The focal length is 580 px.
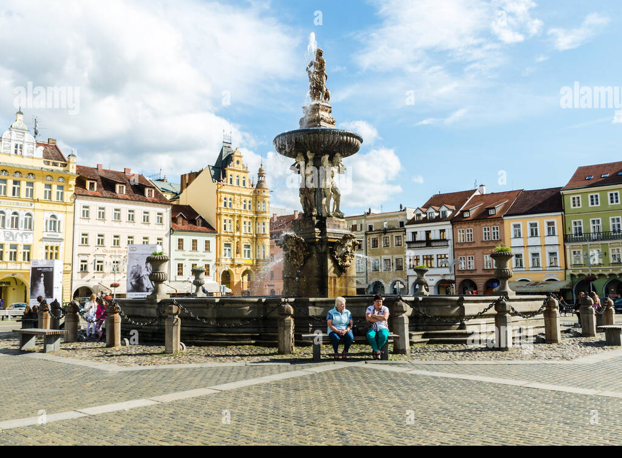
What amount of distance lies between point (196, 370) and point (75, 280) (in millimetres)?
45475

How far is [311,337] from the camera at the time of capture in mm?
14671

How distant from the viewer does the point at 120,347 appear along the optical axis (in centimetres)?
1564

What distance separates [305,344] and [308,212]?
5.89m

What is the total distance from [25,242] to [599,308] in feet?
146

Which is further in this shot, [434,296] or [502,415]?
[434,296]

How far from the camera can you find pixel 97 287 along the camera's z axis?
4862cm

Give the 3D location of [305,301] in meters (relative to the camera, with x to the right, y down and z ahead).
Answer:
(-0.15, 1.88, 15.25)

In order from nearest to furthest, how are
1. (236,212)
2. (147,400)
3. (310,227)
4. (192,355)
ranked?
(147,400)
(192,355)
(310,227)
(236,212)

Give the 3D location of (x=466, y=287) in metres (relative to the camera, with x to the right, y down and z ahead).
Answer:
(15.82, 5.88, 59.05)

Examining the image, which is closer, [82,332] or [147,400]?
[147,400]

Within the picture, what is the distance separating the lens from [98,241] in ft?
180

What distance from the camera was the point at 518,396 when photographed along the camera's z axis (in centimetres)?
832

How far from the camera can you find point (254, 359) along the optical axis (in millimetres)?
12705

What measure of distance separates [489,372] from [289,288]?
9320mm

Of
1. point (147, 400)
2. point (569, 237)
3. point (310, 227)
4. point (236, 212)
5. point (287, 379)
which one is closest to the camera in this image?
point (147, 400)

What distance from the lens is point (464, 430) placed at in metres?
6.37

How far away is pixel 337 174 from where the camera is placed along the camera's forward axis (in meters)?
20.3

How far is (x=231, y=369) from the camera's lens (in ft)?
36.9

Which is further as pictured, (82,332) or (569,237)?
(569,237)

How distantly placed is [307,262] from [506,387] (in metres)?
10.4

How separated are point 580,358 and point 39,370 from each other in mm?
11360

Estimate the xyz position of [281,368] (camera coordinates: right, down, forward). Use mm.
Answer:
(-573, 2684, 11347)
